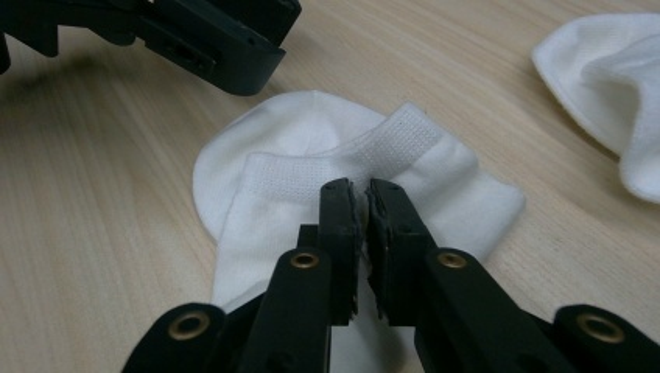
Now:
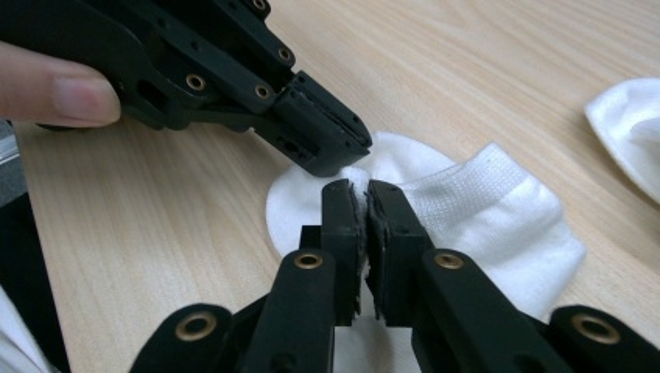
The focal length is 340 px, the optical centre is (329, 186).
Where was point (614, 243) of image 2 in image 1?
[559, 194]
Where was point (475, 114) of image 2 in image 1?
[419, 68]
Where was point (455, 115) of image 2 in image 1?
[397, 71]
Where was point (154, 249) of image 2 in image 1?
[78, 230]
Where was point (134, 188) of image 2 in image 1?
[61, 169]
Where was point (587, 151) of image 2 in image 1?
[537, 99]
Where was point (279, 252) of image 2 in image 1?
[204, 225]
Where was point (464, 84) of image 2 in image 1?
[409, 38]
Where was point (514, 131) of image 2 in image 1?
[459, 83]
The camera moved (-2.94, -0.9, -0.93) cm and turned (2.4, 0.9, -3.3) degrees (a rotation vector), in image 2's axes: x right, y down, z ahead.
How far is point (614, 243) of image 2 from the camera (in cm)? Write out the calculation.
Same point in image 1: (559, 194)
Lens distortion: small
Without the rotation = (559, 194) rotated by (-2.4, -0.9, 3.3) degrees = (551, 221)
Disparity in x = 551 - 614 = -63 px
Pixels from centre = 551 - 329 = 222 px
Depth = (focal length * move right - pixels from centre * move ahead) / disparity = (340 * (-2.94) - 222 * (-0.93)) / (-63) = (-999.6 - (-206.46)) / (-63) = -793.14 / (-63) = 12.6 cm
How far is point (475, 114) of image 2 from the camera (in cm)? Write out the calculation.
Same point in image 1: (419, 68)
Lens distortion: small
Without the rotation = (419, 68) rotated by (-2.4, -0.9, 3.3) degrees = (418, 89)
Disparity in x = 418 - 475 = -57 px
Pixels from centre = 418 - 329 = 89 px
Depth = (focal length * move right - pixels from centre * move ahead) / disparity = (340 * (-2.94) - 89 * (-0.93)) / (-57) = (-999.6 - (-82.77)) / (-57) = -916.83 / (-57) = 16.1 cm
